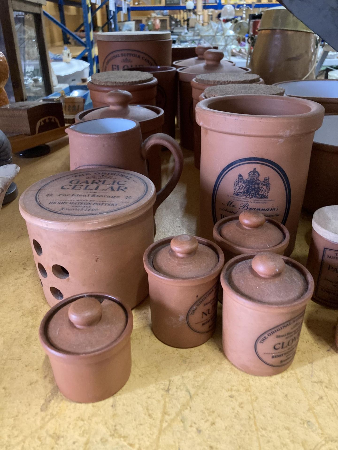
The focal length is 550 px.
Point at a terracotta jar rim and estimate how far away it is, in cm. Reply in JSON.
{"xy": [259, 118], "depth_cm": 56.8}
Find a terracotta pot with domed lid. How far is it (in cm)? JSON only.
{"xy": [263, 311], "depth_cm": 47.0}
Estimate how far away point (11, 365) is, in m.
0.528
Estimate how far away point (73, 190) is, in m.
0.576
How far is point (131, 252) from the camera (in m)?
0.550
